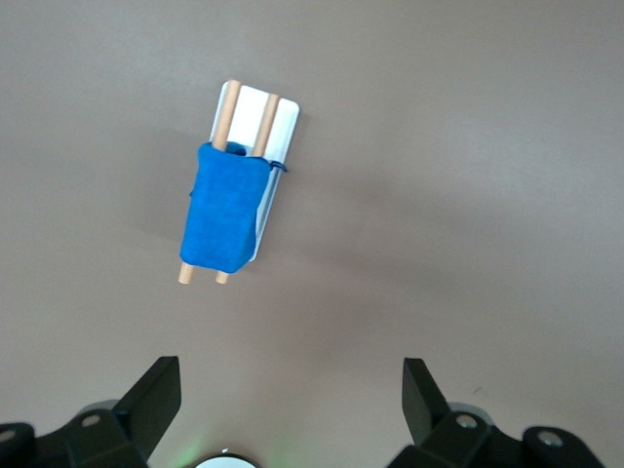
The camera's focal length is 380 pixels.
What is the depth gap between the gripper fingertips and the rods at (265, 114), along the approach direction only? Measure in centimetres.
27.5 cm
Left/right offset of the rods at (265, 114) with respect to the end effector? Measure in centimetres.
left by 4.6 cm
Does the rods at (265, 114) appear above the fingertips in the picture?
yes
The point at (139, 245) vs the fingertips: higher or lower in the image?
higher
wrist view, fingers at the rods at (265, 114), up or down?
up
